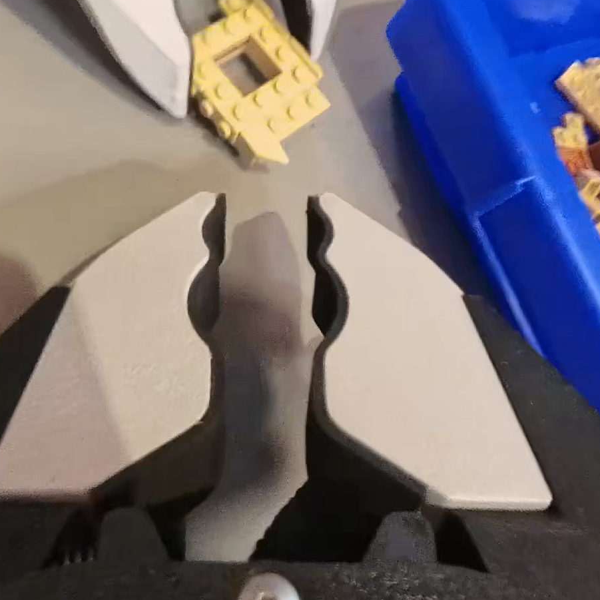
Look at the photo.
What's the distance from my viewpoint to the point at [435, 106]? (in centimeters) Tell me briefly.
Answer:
It's about 15.8 centimetres away.
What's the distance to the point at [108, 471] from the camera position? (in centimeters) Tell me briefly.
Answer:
Close to 6.7 centimetres.
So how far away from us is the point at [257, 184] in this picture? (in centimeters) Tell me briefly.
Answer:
Approximately 16.5 centimetres.
